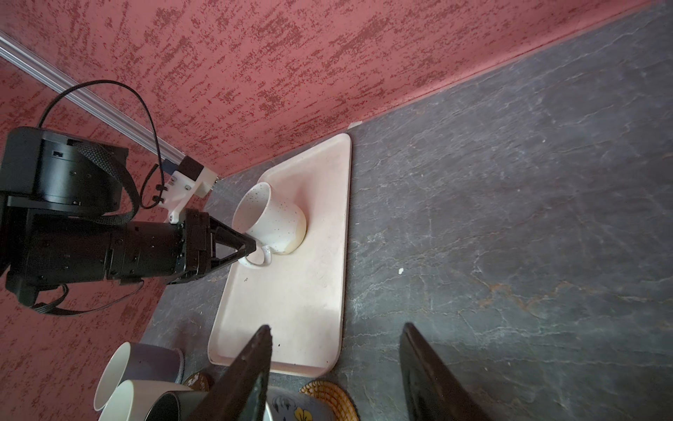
How much further along its pointing direction must the tool tip go to reach the level of the speckled mug @ column 270, row 218?
24.3 centimetres

Estimate how far from the lens the tray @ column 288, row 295 is.
36.7 centimetres

Which side of the fingers is the tray on, and how far over?
6.4 centimetres to the left

Is the speckled mug @ column 270, row 218 positioned to the left or right of the gripper in this frame?
left

